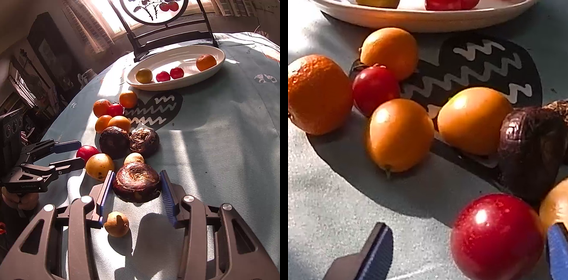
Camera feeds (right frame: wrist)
Can you tell whether the red apple at column 498, row 240 is broader than 2 cm? Reply YES or NO. -> YES.
Which is the closer of the two, the tomato at column 375, row 88 or the red apple at column 498, row 240? -> It's the red apple.
Please tell me the depth of the white oval dish at column 343, row 7 as seen from the camera. -> Somewhere near 21.5 cm.
